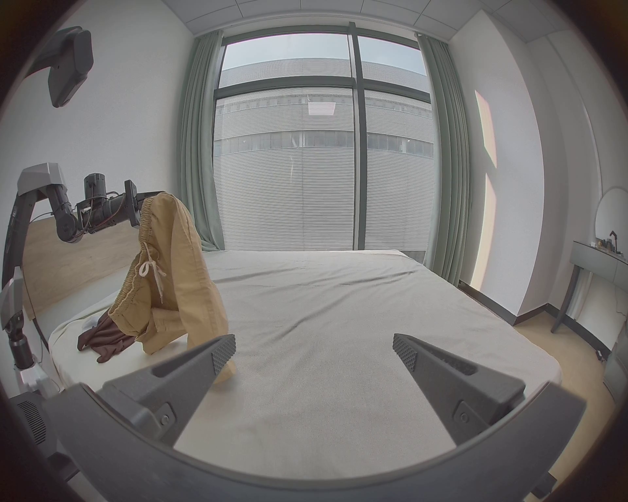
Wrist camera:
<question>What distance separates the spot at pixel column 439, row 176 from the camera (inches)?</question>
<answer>48.9 inches.</answer>
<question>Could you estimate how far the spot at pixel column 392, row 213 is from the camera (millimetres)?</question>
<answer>1443 millimetres.</answer>
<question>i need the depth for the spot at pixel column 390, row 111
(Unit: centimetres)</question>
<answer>122.2 centimetres.</answer>
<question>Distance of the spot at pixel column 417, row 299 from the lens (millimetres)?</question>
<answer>663 millimetres.</answer>
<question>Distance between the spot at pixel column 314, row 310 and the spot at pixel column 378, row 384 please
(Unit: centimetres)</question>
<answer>35.1 centimetres.</answer>
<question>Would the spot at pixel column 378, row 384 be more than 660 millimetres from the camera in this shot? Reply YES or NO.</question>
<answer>NO.</answer>
